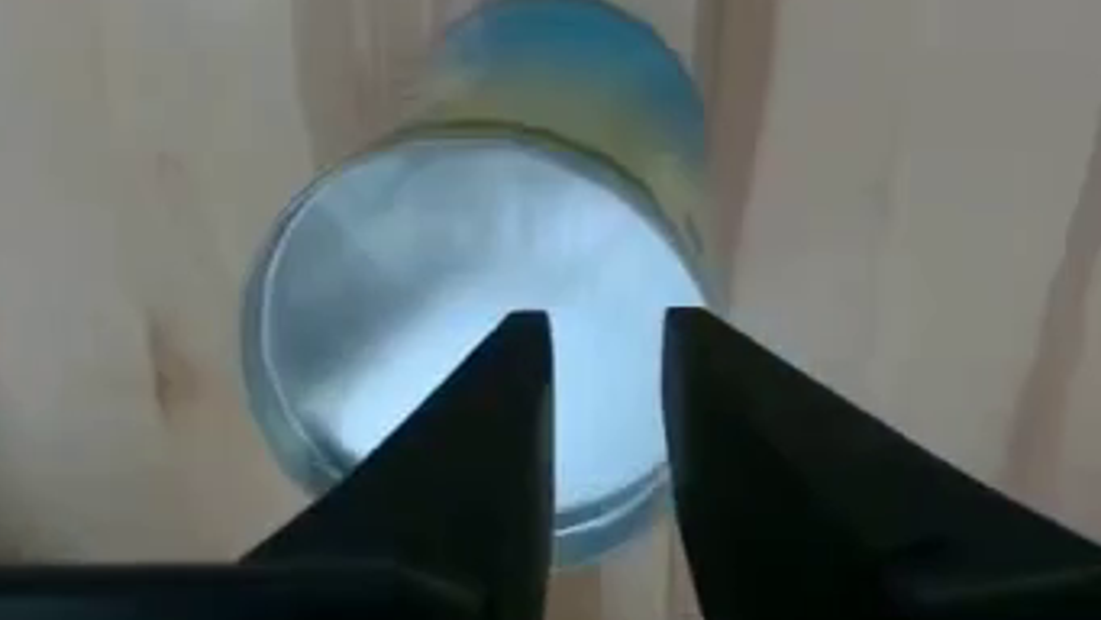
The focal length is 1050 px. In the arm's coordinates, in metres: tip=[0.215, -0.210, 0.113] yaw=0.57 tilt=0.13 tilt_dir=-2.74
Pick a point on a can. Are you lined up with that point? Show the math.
Can: pixel (521, 208)
Spot straight below the gripper: (613, 261)
Gap right in the image ≈ -0.012 m
Gap up in the image ≈ 0.008 m
Image right, in the arm's axes = (cos(yaw), sin(yaw)) = (cos(0.57), sin(0.57)) = (0.842, 0.540)
Image up, in the arm's axes = (-sin(yaw), cos(yaw)) = (-0.540, 0.842)
Move = gap right × image right + gap up × image up = -0.012 × (0.842, 0.540) + 0.008 × (-0.540, 0.842) = (-0.014, 0.000) m
New position = tip + move = (0.215, -0.210) + (-0.014, 0.000) = (0.201, -0.210) m
Distance to move = √((-0.014)² + 0.000²) = 0.014 m
Lined up (within 0.02 m)? 0.014 < 0.02, so yes
